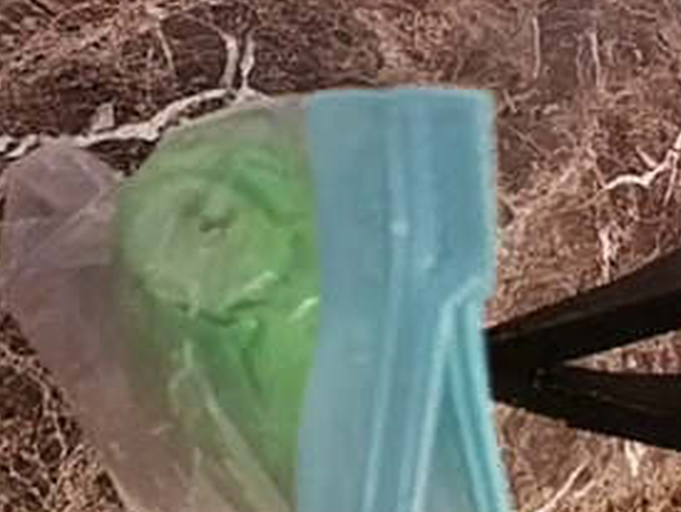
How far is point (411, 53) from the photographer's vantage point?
383 millimetres

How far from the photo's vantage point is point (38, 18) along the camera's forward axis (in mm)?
281

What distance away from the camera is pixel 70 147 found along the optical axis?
27.7 centimetres

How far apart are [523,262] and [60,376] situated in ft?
0.73

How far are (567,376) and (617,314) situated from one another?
0.075 ft

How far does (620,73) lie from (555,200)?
124 millimetres

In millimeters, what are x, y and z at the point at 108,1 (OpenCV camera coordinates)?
(-87, -94, 299)

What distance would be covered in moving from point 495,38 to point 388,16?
0.07 meters

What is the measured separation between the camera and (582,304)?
5.97 inches

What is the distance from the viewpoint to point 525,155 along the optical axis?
1.348ft

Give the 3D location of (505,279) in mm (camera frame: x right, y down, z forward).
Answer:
(74, 11, 379)

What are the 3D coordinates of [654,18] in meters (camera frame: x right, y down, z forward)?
(0.210, -0.160, 0.532)

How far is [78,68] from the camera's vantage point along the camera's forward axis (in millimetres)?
285

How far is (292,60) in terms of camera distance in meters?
0.34

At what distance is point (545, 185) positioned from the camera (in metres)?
0.41

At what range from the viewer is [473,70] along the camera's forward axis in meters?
0.40

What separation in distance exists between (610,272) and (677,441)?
0.27 metres
